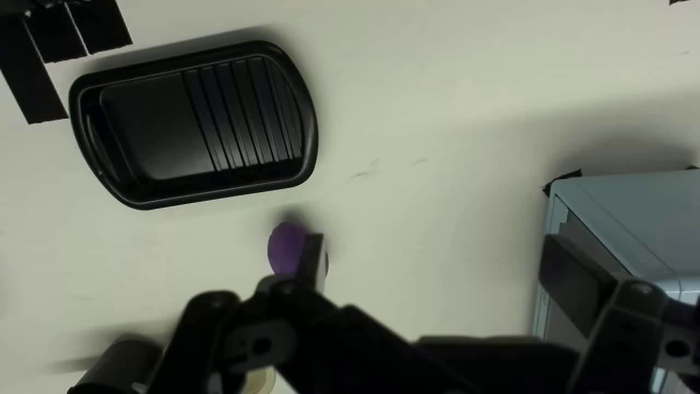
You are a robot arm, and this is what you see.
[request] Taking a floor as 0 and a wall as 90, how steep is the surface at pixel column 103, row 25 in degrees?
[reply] 0
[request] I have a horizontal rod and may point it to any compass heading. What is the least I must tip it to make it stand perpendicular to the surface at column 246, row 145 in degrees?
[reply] 89
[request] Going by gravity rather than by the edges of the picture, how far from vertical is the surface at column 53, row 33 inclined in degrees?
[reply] 90
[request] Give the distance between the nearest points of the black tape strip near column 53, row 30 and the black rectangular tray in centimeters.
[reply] 2.0
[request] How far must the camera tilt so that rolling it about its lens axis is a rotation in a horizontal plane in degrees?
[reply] 26
